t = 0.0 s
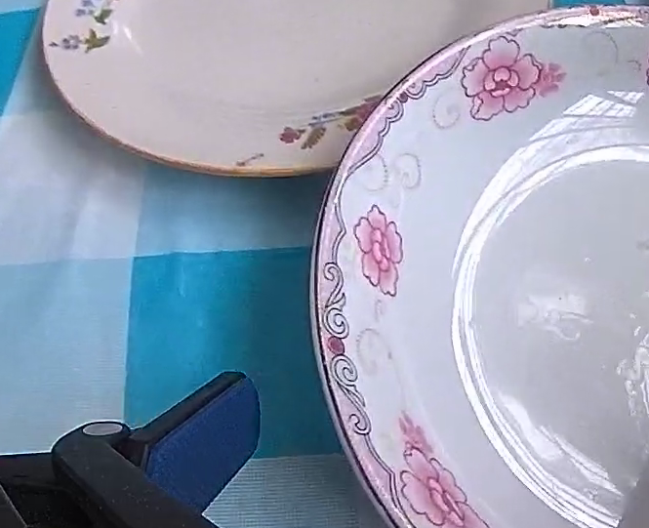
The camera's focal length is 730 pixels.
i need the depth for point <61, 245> 196 millimeters
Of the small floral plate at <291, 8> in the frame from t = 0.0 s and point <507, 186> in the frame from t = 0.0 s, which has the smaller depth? Point <507, 186> in the frame from t = 0.0 s
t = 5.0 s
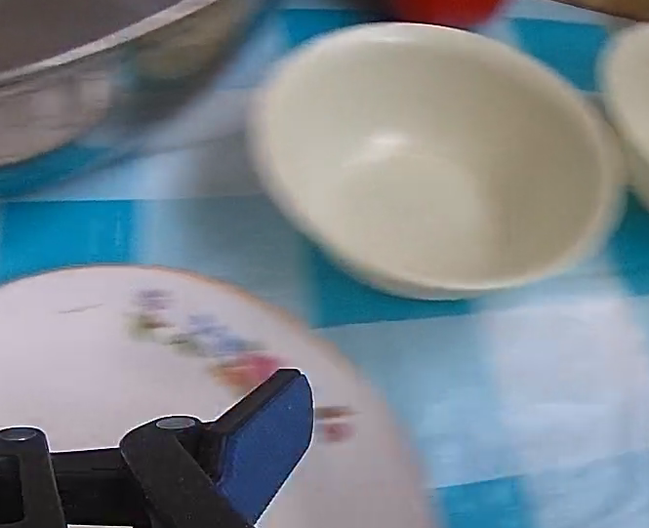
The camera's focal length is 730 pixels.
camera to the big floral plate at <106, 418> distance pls 200 millimeters
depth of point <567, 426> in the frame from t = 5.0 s 213 millimeters
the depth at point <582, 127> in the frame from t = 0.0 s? 192 millimeters
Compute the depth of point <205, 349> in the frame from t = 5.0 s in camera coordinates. 208 millimeters
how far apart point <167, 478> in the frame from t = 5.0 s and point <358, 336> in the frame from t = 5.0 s 141 millimeters
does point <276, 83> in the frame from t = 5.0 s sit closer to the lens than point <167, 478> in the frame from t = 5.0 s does No
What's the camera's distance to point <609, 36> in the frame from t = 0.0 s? 187 millimeters
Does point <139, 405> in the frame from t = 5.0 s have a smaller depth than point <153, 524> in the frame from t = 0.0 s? No
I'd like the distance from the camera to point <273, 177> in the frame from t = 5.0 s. 204 millimeters
